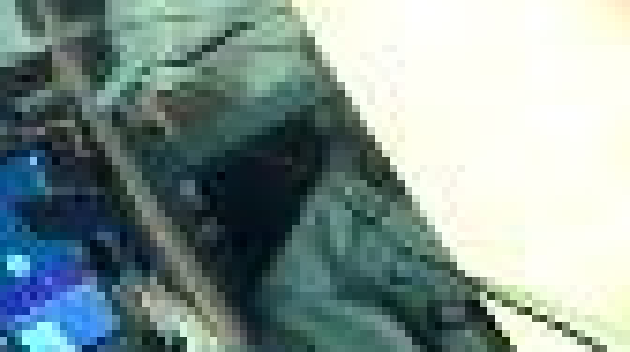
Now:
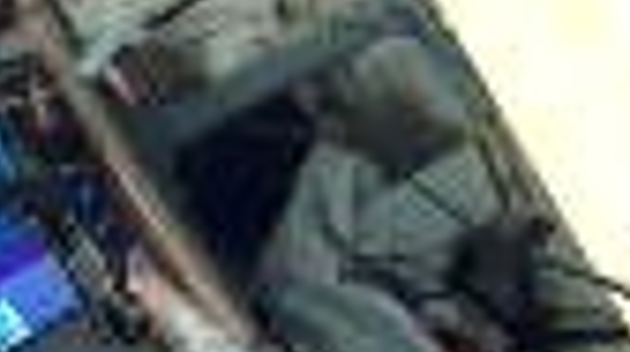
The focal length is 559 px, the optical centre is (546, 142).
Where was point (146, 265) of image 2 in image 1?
[156, 280]
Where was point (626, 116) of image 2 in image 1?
[435, 108]
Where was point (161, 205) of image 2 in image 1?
[169, 224]
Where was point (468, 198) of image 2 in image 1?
hidden
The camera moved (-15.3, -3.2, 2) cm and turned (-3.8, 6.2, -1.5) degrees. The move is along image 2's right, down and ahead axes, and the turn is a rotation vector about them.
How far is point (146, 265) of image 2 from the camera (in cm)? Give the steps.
Same point in image 1: (156, 280)
Lens distortion: too large to triangulate
Depth ≈ 83.4 cm
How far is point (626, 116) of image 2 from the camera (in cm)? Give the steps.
Same point in image 1: (435, 108)
Lens distortion: small
Corrected for the turn = (435, 108) rotated by (3.8, -6.2, 1.5) degrees = (371, 65)
Parallax in x = 371 - 626 = -255 px
Pixels from centre = 371 - 546 = -175 px
Depth = (focal length × move right - pixels from centre × move ahead) / parallax = (559 × (-15.3) - (-175) × 2) / (-255) = (-8552.7 - (-350)) / (-255) = -8202.7 / (-255) = 32.2 cm
